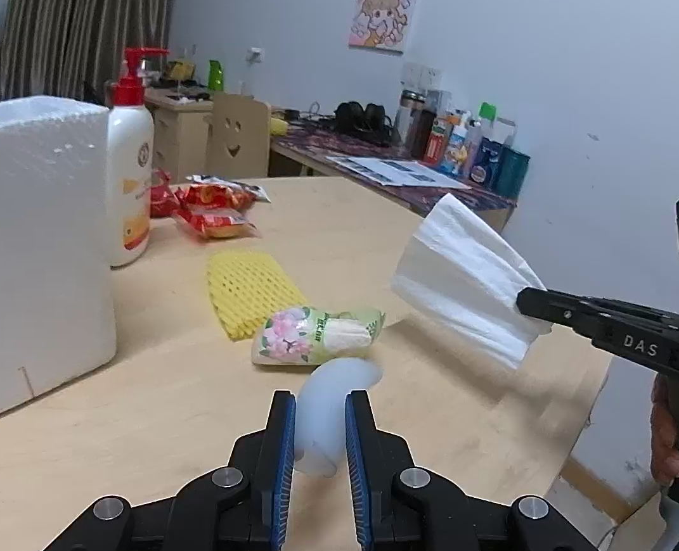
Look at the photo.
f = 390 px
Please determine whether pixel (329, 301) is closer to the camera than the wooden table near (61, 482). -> no
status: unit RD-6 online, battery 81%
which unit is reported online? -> RD-6
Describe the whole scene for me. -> A light wooden table holds a white foam box, a pump bottle, some red packets, a yellow foam net and a floral packet. Black gripper jaws at the bottom are around a whitish curved object, and another gripper on the right holds a white tissue. Behind them is a cluttered desk against a pale wall, with a wooden chair and curtains further left.
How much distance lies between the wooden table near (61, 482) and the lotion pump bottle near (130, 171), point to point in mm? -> 248
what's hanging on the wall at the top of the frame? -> It's a picture of a cartoon-style character.
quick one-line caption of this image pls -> Two black grippers work over a wooden tabletop with assorted household items, one of them holding up a white tissue.
